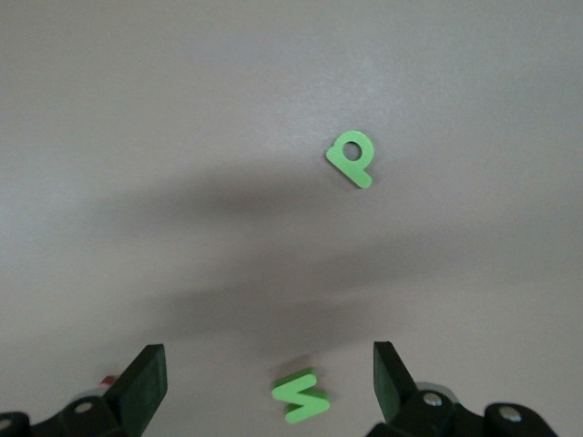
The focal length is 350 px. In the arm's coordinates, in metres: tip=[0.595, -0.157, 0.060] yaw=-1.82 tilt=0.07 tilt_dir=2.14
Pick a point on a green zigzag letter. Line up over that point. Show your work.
Green zigzag letter: at (308, 402)
Where the gripper would land: (280, 295)
Gap right in the image ≈ 0.018 m
Gap up in the image ≈ -0.074 m
Image right, in the arm's axes = (cos(yaw), sin(yaw)) = (cos(-1.82), sin(-1.82)) = (-0.247, -0.969)
Image up, in the arm's axes = (-sin(yaw), cos(yaw)) = (0.969, -0.247)
Move = gap right × image right + gap up × image up = 0.018 × (-0.247, -0.969) + (-0.074) × (0.969, -0.247) = (-0.076, 0.001) m
Goal = tip + move = (0.595, -0.157) + (-0.076, 0.001) = (0.519, -0.156) m
Length of the move = √((-0.076)² + 0.001²) = 0.076 m
Lined up before moving (within 0.02 m)? 0.076 ≥ 0.02, so no
